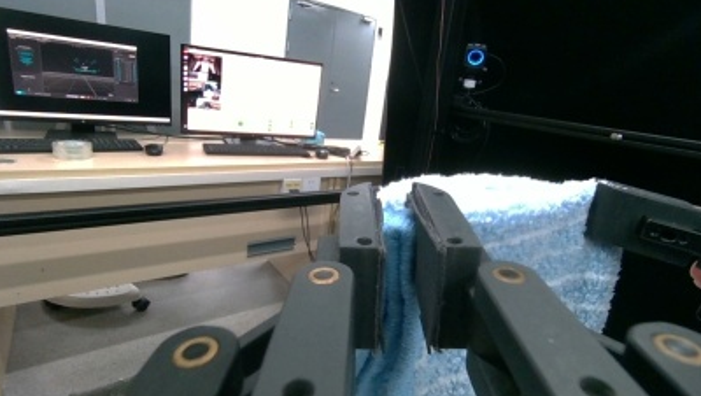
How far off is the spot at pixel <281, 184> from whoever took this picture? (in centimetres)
It's about 148 cm away.
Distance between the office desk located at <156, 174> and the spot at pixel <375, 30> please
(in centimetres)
Somewhere around 454 cm.
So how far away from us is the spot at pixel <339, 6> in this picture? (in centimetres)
468 cm.
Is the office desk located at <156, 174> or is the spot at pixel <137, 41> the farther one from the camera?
The spot at pixel <137, 41> is the farther one.
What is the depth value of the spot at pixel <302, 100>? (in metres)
Around 1.78 m.
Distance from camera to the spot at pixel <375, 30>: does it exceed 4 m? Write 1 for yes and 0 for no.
1
